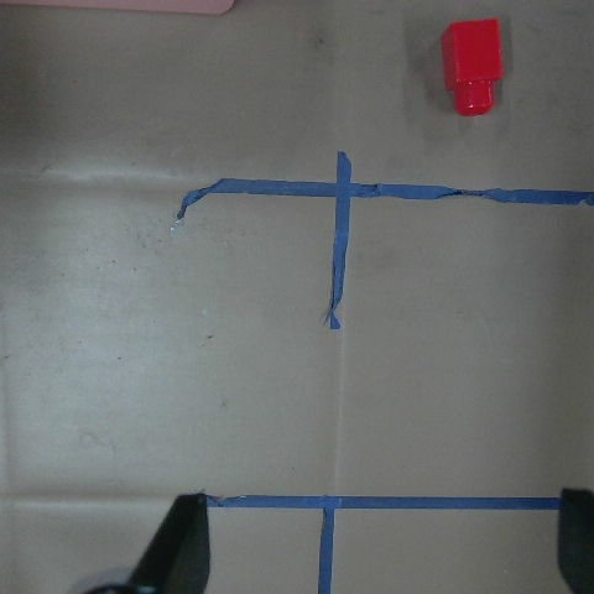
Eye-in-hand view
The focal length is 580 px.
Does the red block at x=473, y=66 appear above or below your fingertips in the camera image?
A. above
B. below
A
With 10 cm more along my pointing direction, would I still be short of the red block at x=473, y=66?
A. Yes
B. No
A
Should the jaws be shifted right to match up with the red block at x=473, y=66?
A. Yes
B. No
A
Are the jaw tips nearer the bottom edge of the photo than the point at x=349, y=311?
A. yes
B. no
A
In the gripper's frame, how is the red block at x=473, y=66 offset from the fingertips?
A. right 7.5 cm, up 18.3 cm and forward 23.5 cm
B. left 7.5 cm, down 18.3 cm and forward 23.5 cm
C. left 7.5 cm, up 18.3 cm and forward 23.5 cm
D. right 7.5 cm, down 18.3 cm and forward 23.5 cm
A
